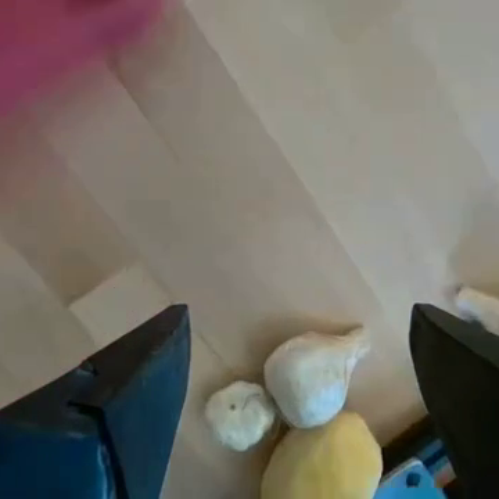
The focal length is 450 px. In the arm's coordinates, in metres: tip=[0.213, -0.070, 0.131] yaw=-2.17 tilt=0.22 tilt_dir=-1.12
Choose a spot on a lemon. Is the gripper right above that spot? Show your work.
Lemon: at (325, 459)
Where the gripper would land: (249, 237)
Offset right in the picture ≈ 0.036 m
Offset up in the picture ≈ -0.111 m
Picture right, in the arm's axes = (cos(yaw), sin(yaw)) = (cos(-2.17), sin(-2.17)) = (-0.564, -0.826)
Picture up, in the arm's axes = (-sin(yaw), cos(yaw)) = (0.826, -0.564)
Move = offset right * picture right + offset up * picture up = 0.036 * (-0.564, -0.826) + (-0.111) * (0.826, -0.564) = (-0.112, 0.033) m
New position = tip + move = (0.213, -0.070) + (-0.112, 0.033) = (0.101, -0.037) m
Distance to move = sqrt((-0.112)^2 + 0.033^2) = 0.117 m
Lined up (within 0.02 m)? 0.117 >= 0.02, so no
